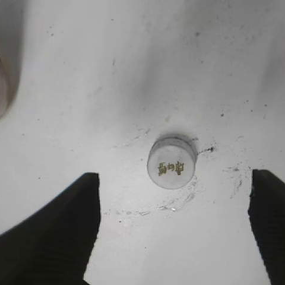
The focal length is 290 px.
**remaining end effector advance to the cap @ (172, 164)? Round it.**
About 5cm

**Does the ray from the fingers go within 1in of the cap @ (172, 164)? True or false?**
True

